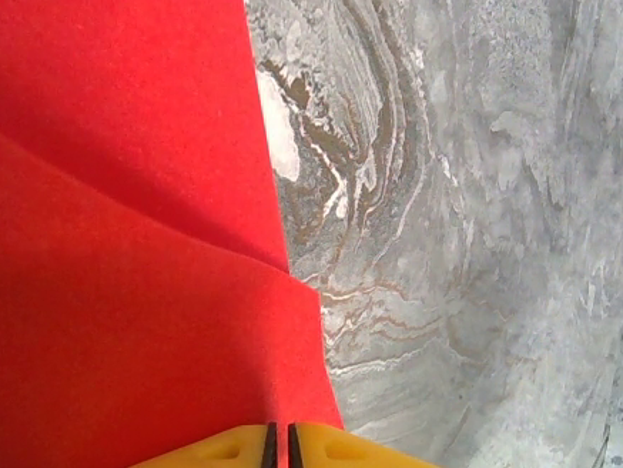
depth check: the point at (424,53) beyond the point at (531,154)? True or false? false
How far does the camera sit from the red layers at pixel (26,186)? Round it. around 2 in
So how far away from us is the point at (368,401) in this picture? Round it. around 5 in
Which sits further from the lens, the point at (322,460) or the point at (397,176)? the point at (397,176)
